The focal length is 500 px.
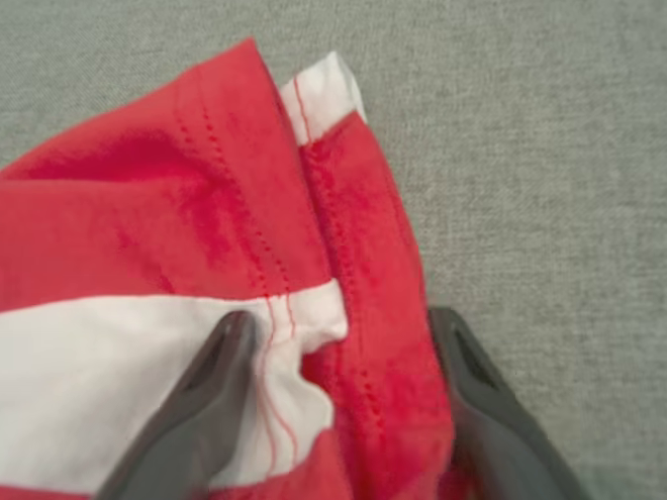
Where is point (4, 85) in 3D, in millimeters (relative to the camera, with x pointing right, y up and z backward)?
(-102, 51, -154)

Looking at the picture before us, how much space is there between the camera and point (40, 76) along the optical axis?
15.1 centimetres

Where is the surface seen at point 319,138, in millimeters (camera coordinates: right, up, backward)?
(-3, 25, -115)

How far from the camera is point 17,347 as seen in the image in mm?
105

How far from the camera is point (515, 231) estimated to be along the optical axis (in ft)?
0.322

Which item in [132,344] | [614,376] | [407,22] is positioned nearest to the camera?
[614,376]

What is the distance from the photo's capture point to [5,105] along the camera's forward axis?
149mm

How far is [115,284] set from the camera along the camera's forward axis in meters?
0.109

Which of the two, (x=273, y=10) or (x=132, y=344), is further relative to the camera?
(x=273, y=10)

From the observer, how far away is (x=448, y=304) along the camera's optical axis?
9.4 cm

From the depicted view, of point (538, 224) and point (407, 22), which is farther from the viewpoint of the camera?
point (407, 22)

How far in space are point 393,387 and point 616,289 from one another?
0.044m

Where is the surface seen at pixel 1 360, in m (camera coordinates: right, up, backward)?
(-0.072, -0.024, -0.104)

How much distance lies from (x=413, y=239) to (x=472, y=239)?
1.1 cm

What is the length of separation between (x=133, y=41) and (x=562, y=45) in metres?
0.116

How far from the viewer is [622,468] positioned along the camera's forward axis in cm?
7.7

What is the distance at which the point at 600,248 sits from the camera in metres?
0.094

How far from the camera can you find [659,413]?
0.080m

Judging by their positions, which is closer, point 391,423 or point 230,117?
point 391,423

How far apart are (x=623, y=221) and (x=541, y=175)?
0.058ft

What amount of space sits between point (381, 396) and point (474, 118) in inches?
2.51

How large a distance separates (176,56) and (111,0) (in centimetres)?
4.6

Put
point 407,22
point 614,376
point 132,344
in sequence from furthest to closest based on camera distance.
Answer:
1. point 407,22
2. point 132,344
3. point 614,376
